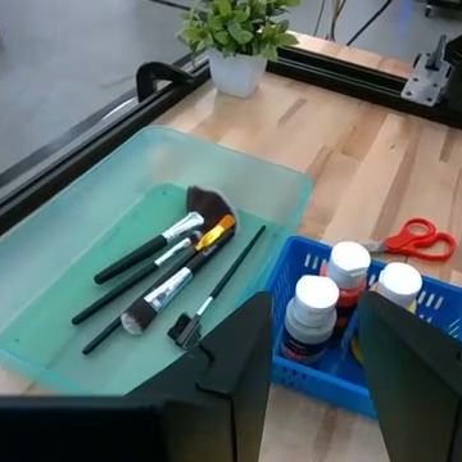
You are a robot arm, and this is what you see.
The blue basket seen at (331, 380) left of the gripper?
No.
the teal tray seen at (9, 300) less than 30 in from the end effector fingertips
Yes.
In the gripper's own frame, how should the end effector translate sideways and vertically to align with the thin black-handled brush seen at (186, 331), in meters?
0.086 m to the left, then 0.132 m down.
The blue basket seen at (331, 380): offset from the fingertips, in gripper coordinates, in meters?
0.023 m to the right, then 0.123 m down, then 0.122 m forward.
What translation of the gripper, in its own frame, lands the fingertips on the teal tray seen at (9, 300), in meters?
0.227 m to the left, then 0.106 m down, then 0.195 m forward.
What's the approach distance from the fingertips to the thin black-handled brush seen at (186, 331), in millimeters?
191 mm.
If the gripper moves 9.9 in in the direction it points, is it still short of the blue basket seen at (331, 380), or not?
No.
